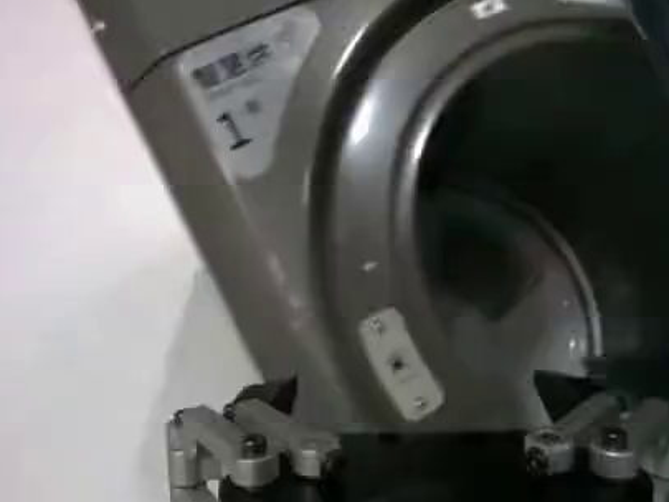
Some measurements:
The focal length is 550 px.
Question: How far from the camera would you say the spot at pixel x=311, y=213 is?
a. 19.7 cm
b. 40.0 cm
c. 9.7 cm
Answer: b. 40.0 cm

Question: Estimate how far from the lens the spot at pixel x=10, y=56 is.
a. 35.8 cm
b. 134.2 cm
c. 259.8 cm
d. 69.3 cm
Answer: b. 134.2 cm

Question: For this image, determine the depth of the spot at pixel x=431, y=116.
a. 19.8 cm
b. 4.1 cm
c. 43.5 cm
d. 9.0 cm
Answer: c. 43.5 cm

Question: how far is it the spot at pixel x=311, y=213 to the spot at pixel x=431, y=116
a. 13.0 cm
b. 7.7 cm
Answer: a. 13.0 cm

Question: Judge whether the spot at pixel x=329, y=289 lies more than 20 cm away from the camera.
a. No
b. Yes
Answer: b. Yes

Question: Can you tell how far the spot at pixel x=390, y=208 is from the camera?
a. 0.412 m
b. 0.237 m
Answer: a. 0.412 m

